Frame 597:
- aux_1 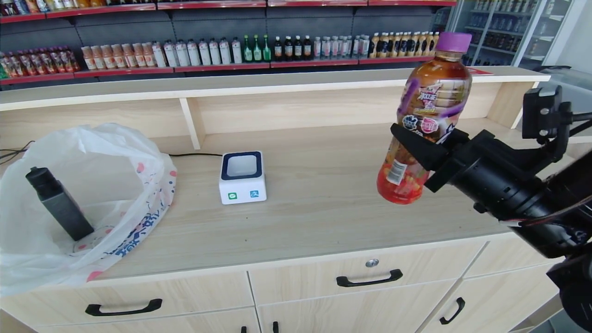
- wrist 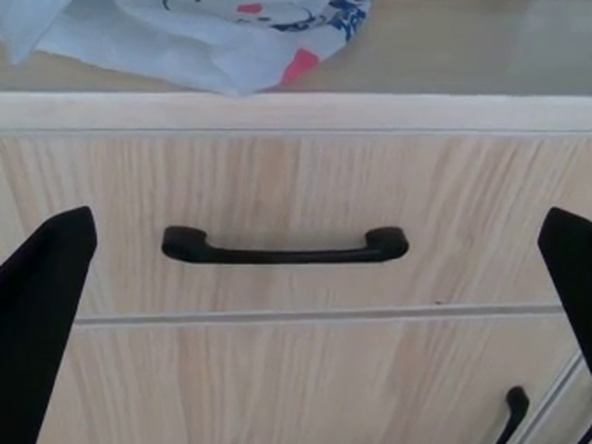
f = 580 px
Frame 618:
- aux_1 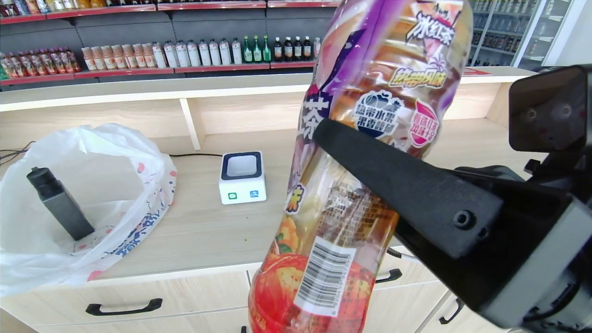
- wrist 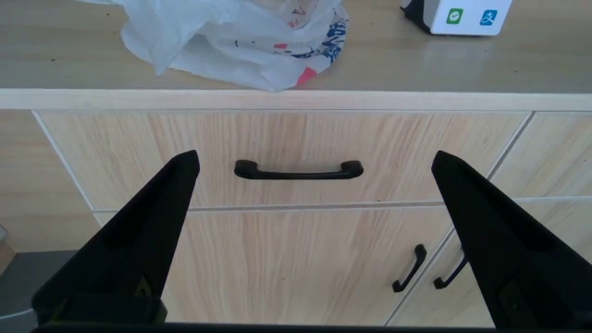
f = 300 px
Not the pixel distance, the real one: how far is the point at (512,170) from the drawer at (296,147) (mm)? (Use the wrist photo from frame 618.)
240

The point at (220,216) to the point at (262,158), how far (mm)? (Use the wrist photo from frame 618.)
98

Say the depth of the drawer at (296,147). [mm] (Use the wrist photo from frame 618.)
280

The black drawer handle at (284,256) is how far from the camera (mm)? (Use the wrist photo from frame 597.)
286

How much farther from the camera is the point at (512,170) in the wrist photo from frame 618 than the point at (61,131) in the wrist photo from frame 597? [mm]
77

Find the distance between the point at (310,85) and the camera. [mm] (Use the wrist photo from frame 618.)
250

